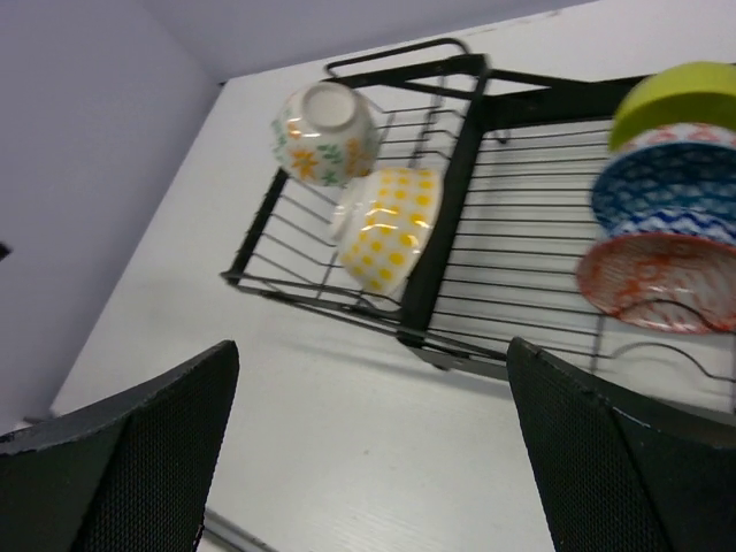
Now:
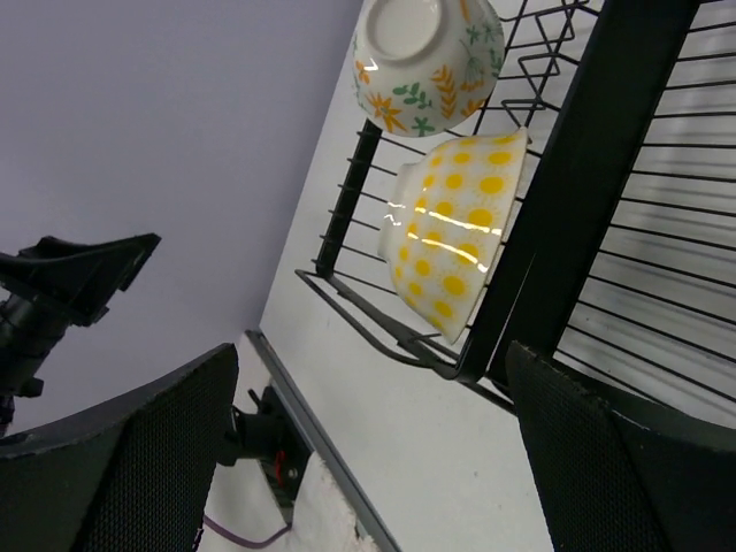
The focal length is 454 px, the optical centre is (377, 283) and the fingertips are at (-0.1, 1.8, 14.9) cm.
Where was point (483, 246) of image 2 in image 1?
[418, 236]
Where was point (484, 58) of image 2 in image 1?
[372, 143]
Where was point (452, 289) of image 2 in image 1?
[395, 261]
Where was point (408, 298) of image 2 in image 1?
[357, 267]
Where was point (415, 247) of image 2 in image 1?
[372, 232]
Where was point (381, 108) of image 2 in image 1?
[301, 160]
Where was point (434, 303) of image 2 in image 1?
[379, 270]
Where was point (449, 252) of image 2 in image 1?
[396, 237]
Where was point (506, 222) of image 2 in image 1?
[432, 223]
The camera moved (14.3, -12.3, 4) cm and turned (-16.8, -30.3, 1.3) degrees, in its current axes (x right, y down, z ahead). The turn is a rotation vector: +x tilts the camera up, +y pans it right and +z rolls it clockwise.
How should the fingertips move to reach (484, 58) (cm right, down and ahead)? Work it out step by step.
Same point in image 1: (372, 143)
Lens distortion: small
Without the rotation = (372, 143) rotated by (16.8, 30.3, -1.3) degrees = (654, -69)
Disparity in x = 654 - 484 = 170 px
Pixels from centre = 654 - 377 = 277 px
Depth = (focal length * move right - pixels from centre * move ahead) / disparity = (454 * 14.3 - 277 * 4) / 170 = (6492.2 - 1108) / 170 = 5384.2 / 170 = 31.7 cm
Right of the camera ~ 7.6 cm
Down from the camera ~ -15.8 cm
From the fingertips = (right, down, depth) - fingertips = (7.6, -15.8, 31.7) - (-0.1, 1.8, 14.9) = (7.7, -17.6, 16.8) cm
If I closed now, would that point be between the fingertips? no
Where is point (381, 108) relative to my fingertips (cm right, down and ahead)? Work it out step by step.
Same point in image 1: (301, 160)
Lens distortion: small
Without the rotation = (301, 160) rotated by (16.8, 30.3, -1.3) degrees = (553, -17)
Disparity in x = 553 - 381 = 172 px
Pixels from centre = 553 - 377 = 176 px
Depth = (focal length * move right - pixels from centre * move ahead) / disparity = (454 * 14.3 - 176 * 4) / 172 = (6492.2 - 704) / 172 = 5788.2 / 172 = 33.7 cm
Right of the camera = (x - centre x) * depth / focal length = (381 - 377) * 33.7 / 454 = 0.3 cm
Down from the camera = (y - centre y) * depth / focal length = (108 - 283) * 33.7 / 454 = -13.0 cm
From the fingertips = (right, down, depth) - fingertips = (0.3, -13.0, 33.7) - (-0.1, 1.8, 14.9) = (0.4, -14.8, 18.8) cm
If I closed now, would that point be between the fingertips? no
